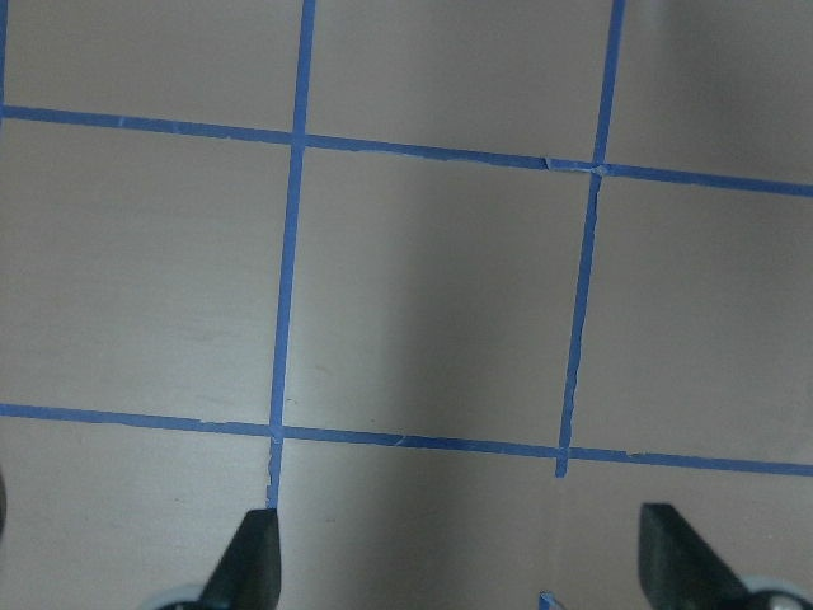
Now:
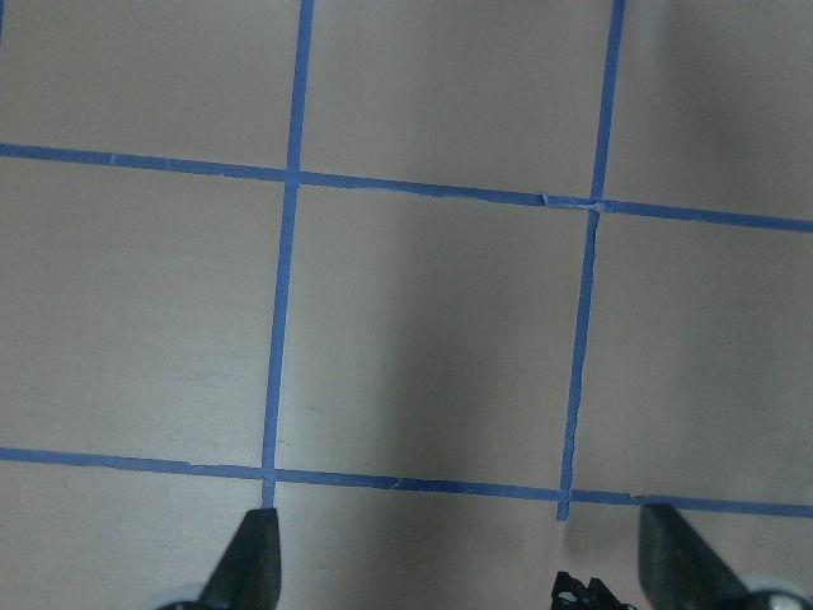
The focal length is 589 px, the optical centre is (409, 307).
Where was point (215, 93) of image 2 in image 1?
[222, 56]
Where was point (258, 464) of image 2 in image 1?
[266, 421]
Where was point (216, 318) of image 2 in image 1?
[224, 279]
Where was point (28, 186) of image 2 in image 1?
[39, 148]
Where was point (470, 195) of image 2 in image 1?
[474, 158]
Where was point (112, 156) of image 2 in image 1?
[121, 119]
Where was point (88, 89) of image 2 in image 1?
[96, 52]
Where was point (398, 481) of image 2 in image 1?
[402, 438]
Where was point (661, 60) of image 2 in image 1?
[664, 23]
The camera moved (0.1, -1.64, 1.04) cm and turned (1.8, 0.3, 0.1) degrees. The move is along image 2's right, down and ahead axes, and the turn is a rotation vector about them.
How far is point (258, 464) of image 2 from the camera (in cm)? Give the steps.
Same point in image 1: (266, 421)
Lens distortion: small
Without the rotation = (266, 421) rotated by (-1.8, -0.3, -0.1) degrees = (262, 441)
Parallax in y = 441 - 464 = -23 px
Pixels from centre = 441 - 307 = 134 px
Depth = (focal length * move down - pixels from centre * move ahead) / parallax = (589 * (-1.64) - 134 * 1.04) / (-23) = (-965.96 - 139.36) / (-23) = -1105.32 / (-23) = 48.1 cm
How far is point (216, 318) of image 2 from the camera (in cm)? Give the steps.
Same point in image 1: (224, 279)
Lens distortion: small
Without the rotation = (224, 279) rotated by (-1.8, -0.3, -0.1) degrees = (221, 298)
Parallax in y = 298 - 318 = -20 px
Pixels from centre = 298 - 307 = -9 px
Depth = (focal length * move down - pixels from centre * move ahead) / parallax = (589 * (-1.64) - (-9) * 1.04) / (-20) = (-965.96 - (-9.36)) / (-20) = -956.6 / (-20) = 47.8 cm
